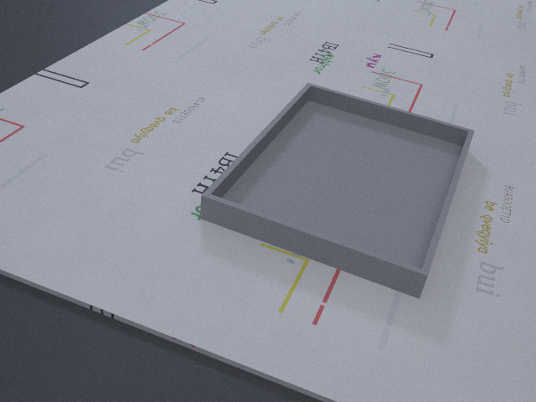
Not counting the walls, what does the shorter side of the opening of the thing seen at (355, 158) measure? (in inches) 3.2 inches
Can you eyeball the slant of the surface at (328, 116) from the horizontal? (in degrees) 0°
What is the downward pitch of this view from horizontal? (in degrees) 36°
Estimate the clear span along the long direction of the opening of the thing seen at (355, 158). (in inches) 4.3 inches
